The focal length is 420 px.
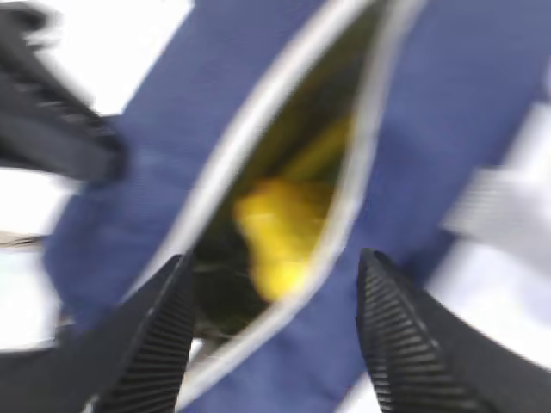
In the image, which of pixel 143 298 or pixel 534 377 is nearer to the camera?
pixel 534 377

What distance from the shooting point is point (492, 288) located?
0.238 metres

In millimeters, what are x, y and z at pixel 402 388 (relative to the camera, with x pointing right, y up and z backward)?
(25, -40, -85)

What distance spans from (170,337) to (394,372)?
0.050m

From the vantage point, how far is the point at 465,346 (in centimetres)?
7.4

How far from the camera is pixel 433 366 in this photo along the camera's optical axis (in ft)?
0.228

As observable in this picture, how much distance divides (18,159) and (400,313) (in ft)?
0.554

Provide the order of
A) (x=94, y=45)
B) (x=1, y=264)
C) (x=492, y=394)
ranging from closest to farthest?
(x=492, y=394), (x=94, y=45), (x=1, y=264)

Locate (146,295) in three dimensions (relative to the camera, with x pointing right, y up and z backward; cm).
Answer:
(-2.8, -2.3, -9.2)

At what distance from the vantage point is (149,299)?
0.294 ft

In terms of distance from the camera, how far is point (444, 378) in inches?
2.57

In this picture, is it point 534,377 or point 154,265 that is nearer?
point 534,377

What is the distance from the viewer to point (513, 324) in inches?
9.00

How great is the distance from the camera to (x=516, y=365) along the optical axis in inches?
2.66

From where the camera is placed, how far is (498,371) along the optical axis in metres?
0.066

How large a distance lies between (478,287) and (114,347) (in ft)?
0.737

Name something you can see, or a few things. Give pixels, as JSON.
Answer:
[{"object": "yellow mass", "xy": [275, 237]}]
